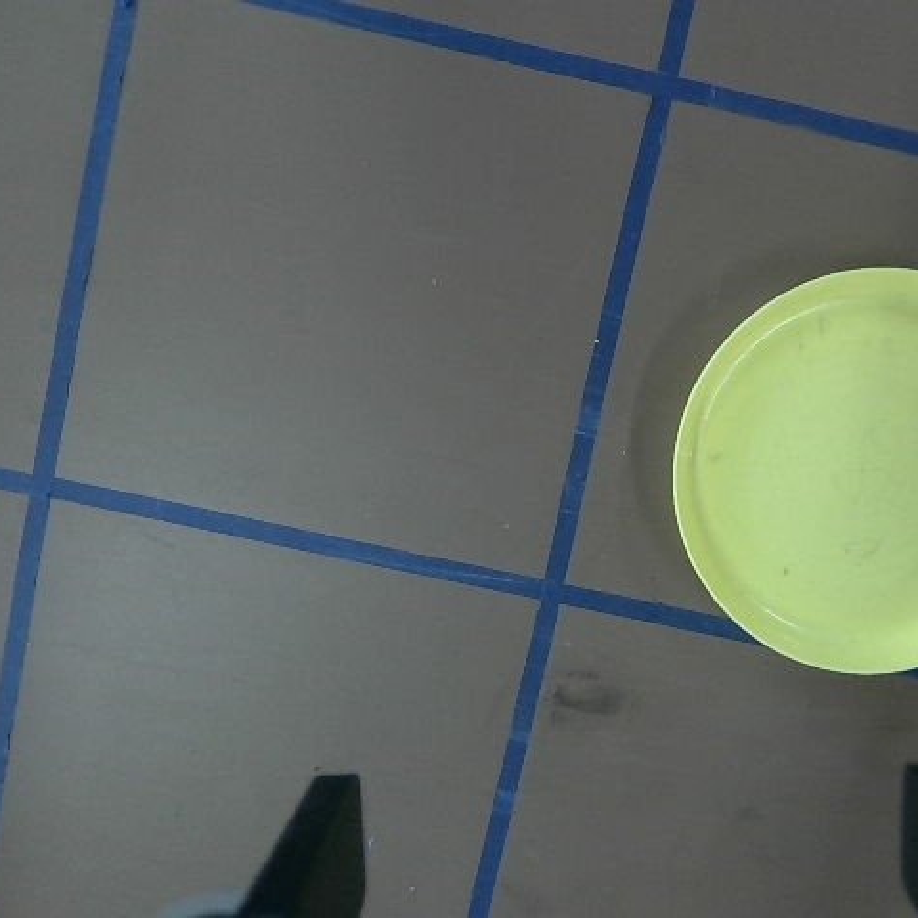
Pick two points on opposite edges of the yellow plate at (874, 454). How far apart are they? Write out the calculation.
Real size ≈ 18.5 cm
Edge pixels: (875, 268), (875, 672)
Apparent size = 672 − 268 = 404 px
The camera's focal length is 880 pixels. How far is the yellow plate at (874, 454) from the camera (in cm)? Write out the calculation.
Distance from the camera = focal length × real size / apparent size = 880 × 18.5 / 404 = 40.3 cm
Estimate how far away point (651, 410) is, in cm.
41.2
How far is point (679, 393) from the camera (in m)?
0.411
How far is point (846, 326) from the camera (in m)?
0.404
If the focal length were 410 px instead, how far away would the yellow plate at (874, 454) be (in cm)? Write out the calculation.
Distance from the camera = focal length × real size / apparent size = 410 × 18.5 / 404 = 18.8 cm
